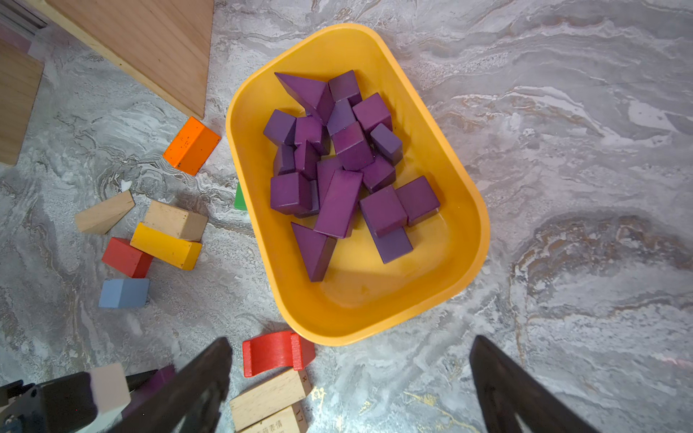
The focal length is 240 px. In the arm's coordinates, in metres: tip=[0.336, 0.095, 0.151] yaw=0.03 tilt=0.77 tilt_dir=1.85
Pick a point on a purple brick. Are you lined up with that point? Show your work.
Purple brick: pixel (333, 224)
Spot straight below the gripper: (373, 325)
Error right in the image: about -0.038 m
Error up in the image: about 0.072 m
Image right, in the arm's axes = (cos(yaw), sin(yaw)) = (cos(0.03), sin(0.03)) = (1.000, 0.030)
Image up, in the arm's axes = (-sin(yaw), cos(yaw)) = (-0.030, 1.000)
Move = error right * image right + error up * image up = -0.038 * (1.000, 0.030) + 0.072 * (-0.030, 1.000) = (-0.040, 0.071) m
New position = tip + move = (0.336, 0.095) + (-0.040, 0.071) = (0.296, 0.166) m
Length of the move = sqrt((-0.040)^2 + 0.071^2) = 0.081 m
Lined up (within 0.02 m)? 0.081 >= 0.02, so no
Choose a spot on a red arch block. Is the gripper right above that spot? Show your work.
Red arch block: pixel (278, 349)
Spot straight below the gripper: (373, 325)
Error right in the image: about -0.097 m
Error up in the image: about -0.031 m
Image right, in the arm's axes = (cos(yaw), sin(yaw)) = (cos(0.03), sin(0.03)) = (1.000, 0.030)
Image up, in the arm's axes = (-sin(yaw), cos(yaw)) = (-0.030, 1.000)
Move = error right * image right + error up * image up = -0.097 * (1.000, 0.030) + (-0.031) * (-0.030, 1.000) = (-0.096, -0.034) m
New position = tip + move = (0.336, 0.095) + (-0.096, -0.034) = (0.240, 0.061) m
Length of the move = sqrt((-0.096)^2 + (-0.034)^2) = 0.102 m
Lined up (within 0.02 m)? 0.102 >= 0.02, so no
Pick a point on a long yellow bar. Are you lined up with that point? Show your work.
Long yellow bar: pixel (179, 251)
Spot straight below the gripper: (373, 325)
Error right in the image: about -0.228 m
Error up in the image: about 0.056 m
Image right, in the arm's axes = (cos(yaw), sin(yaw)) = (cos(0.03), sin(0.03)) = (1.000, 0.030)
Image up, in the arm's axes = (-sin(yaw), cos(yaw)) = (-0.030, 1.000)
Move = error right * image right + error up * image up = -0.228 * (1.000, 0.030) + 0.056 * (-0.030, 1.000) = (-0.230, 0.049) m
New position = tip + move = (0.336, 0.095) + (-0.230, 0.049) = (0.106, 0.144) m
Length of the move = sqrt((-0.230)^2 + 0.049^2) = 0.235 m
Lined up (within 0.02 m)? 0.235 >= 0.02, so no
